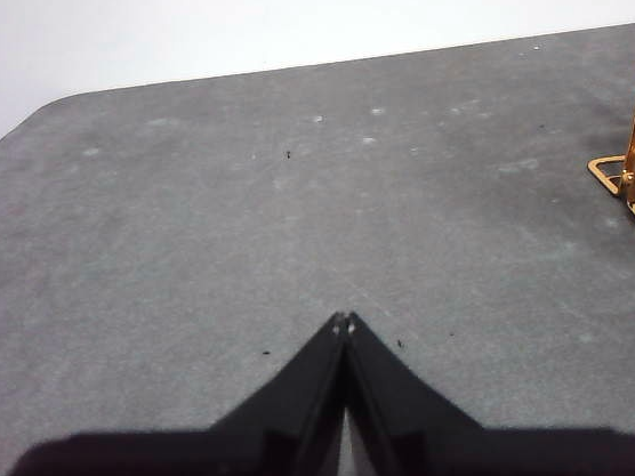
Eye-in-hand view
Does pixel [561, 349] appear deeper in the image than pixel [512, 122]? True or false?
False.
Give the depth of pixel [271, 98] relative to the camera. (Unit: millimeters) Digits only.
610
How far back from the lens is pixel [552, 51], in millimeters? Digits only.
616
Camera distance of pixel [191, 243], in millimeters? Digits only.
380
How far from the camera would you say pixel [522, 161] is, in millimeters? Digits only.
412
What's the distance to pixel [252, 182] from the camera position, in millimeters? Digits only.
444
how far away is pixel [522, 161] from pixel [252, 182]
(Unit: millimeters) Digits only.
224
